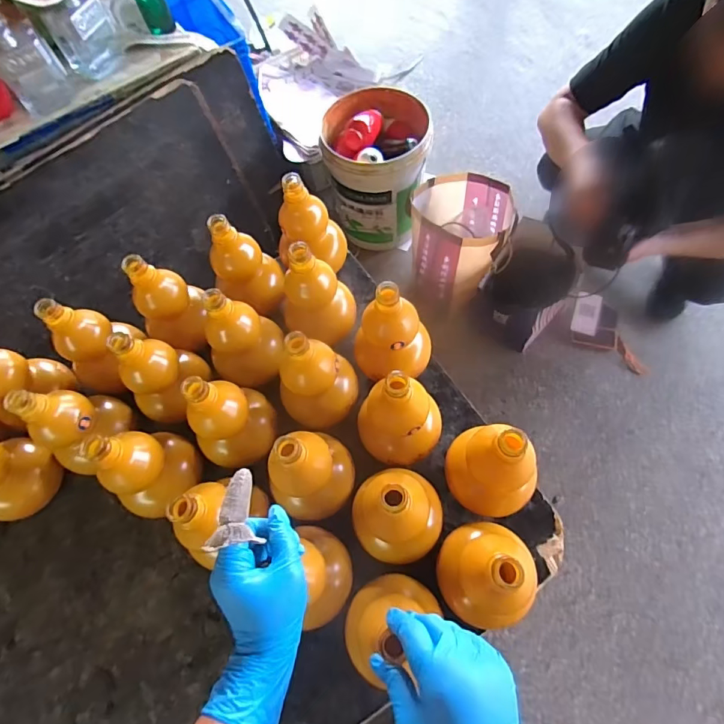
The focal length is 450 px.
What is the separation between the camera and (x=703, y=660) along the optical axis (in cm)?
103.9

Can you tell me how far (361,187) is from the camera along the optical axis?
1.35 metres

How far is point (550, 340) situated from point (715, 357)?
48.2cm

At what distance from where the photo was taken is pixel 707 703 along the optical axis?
101.1 cm

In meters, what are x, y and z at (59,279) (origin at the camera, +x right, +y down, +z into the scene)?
(-0.827, -0.226, 1.218)

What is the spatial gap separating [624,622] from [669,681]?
144mm

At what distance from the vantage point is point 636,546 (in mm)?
1134

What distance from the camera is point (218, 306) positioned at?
519 millimetres

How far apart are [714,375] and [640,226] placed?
2.358 ft

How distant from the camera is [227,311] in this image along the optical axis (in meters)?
0.53

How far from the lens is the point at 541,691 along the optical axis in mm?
1028

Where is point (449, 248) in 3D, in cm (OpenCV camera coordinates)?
(24.7, -32.0, 125.1)

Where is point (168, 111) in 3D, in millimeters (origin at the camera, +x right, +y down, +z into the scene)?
(-528, -686, 1217)

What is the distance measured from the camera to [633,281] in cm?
137.9

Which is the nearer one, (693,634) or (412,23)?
(693,634)

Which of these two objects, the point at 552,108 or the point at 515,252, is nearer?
the point at 552,108

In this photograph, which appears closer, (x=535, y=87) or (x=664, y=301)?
(x=664, y=301)

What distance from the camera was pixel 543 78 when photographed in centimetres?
201.9

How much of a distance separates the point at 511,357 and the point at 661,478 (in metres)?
0.51

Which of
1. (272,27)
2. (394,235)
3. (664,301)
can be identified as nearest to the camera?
(664,301)

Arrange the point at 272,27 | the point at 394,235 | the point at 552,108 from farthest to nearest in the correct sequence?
the point at 272,27 → the point at 394,235 → the point at 552,108

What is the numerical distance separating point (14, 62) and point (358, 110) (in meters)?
0.91

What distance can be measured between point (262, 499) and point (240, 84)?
133.8 cm
